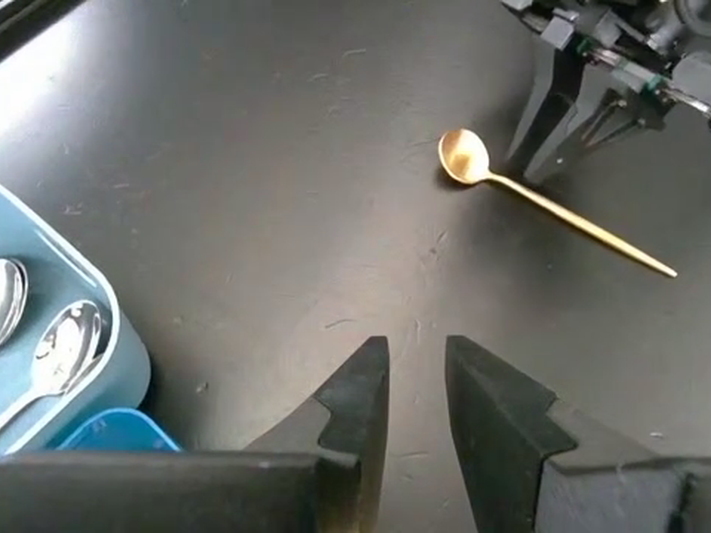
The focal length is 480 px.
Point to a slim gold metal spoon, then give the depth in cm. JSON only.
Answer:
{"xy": [542, 203], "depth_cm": 32.7}

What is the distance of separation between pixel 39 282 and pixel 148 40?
226mm

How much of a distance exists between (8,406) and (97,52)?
27.8 cm

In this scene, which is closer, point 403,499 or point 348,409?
point 348,409

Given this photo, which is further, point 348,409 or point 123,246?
point 123,246

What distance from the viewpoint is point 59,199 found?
0.323 metres

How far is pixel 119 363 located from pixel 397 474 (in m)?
0.147

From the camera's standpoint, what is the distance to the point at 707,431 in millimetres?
262

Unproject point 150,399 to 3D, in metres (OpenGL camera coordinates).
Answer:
(-0.113, -0.073, -0.265)

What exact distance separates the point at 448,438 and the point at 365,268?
4.42 inches

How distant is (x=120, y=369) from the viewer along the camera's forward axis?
0.213 metres

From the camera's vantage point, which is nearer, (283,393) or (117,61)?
(283,393)

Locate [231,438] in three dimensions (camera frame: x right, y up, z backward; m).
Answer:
(-0.066, -0.092, -0.256)

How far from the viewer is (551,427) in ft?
0.209

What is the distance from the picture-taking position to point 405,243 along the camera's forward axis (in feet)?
1.027

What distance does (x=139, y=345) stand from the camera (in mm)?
242

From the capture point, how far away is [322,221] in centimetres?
32.0

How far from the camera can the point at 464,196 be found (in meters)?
0.331
